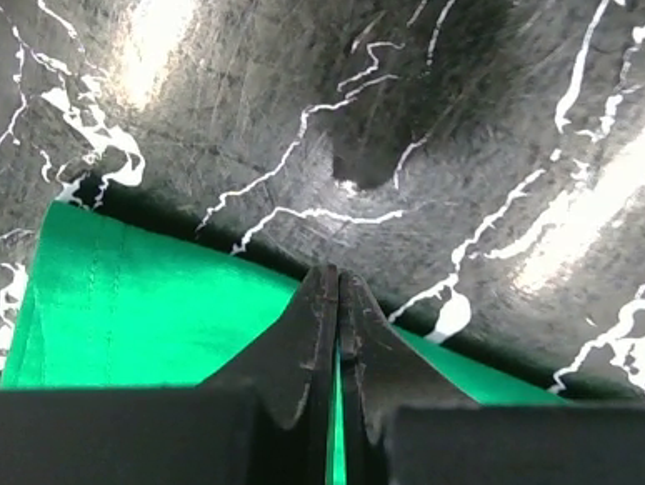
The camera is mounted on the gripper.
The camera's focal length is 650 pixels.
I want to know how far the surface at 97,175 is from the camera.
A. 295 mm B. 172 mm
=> B.
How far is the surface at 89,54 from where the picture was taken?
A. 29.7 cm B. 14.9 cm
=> B.
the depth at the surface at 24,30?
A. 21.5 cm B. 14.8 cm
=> B.
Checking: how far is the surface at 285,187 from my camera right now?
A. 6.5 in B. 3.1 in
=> A.
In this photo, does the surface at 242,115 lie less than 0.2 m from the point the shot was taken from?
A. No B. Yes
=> B.
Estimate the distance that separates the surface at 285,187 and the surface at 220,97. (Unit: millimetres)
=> 28 mm.
